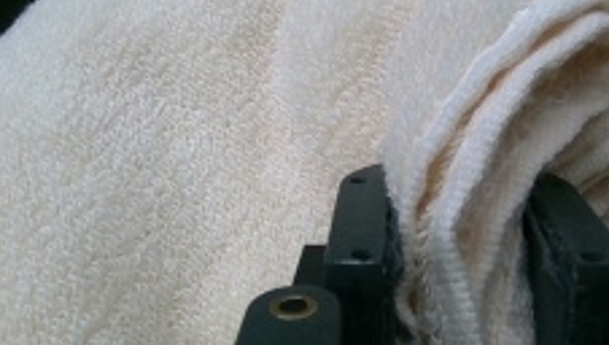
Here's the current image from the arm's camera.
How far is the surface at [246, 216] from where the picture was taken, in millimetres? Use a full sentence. The surface at [246, 216] has a depth from the camera of 104 millimetres.
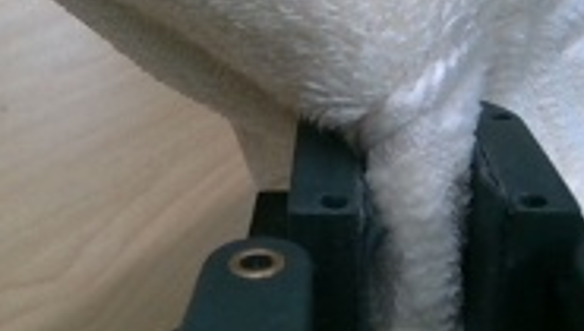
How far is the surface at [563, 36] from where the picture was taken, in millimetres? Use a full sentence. The surface at [563, 36] has a depth from the camera of 124 millimetres.
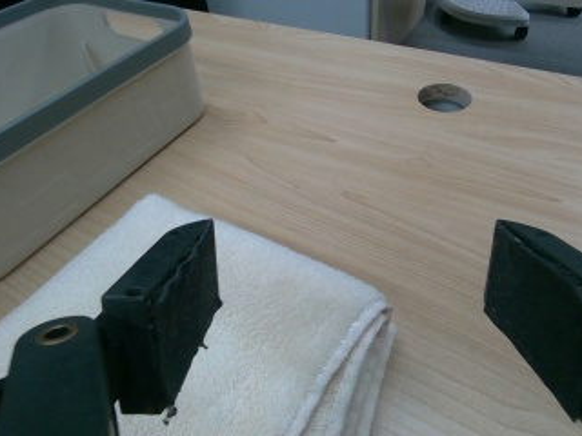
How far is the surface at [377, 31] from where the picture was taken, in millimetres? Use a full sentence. The surface at [377, 31] has a depth from the camera of 1404 millimetres.
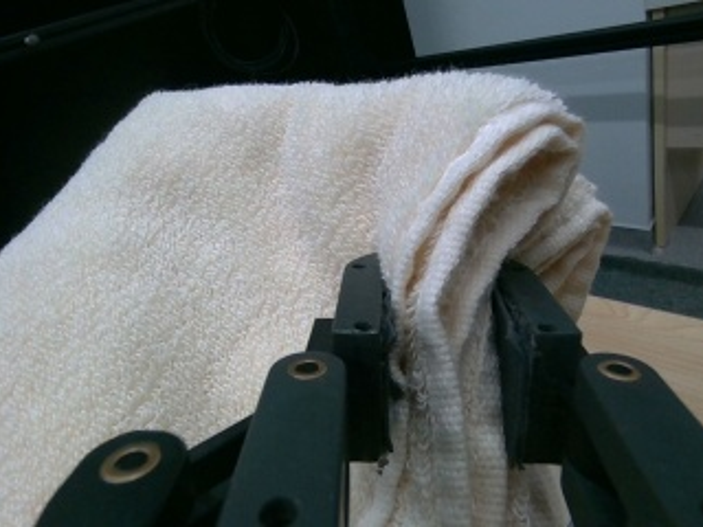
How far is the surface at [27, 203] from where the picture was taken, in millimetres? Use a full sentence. The surface at [27, 203] has a depth from the camera of 1030 millimetres.
